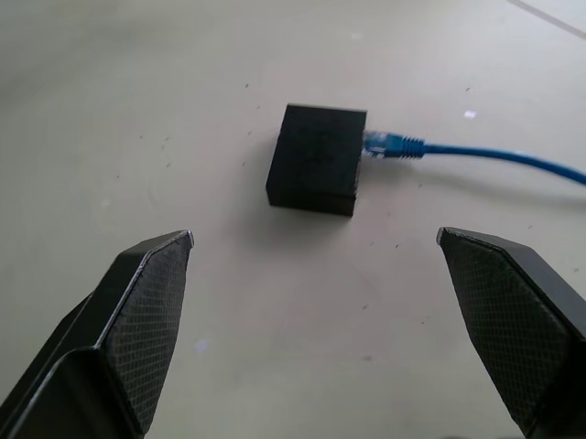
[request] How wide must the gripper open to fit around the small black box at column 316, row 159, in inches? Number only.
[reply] 1.5
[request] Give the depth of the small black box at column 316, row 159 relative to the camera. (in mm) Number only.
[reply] 167
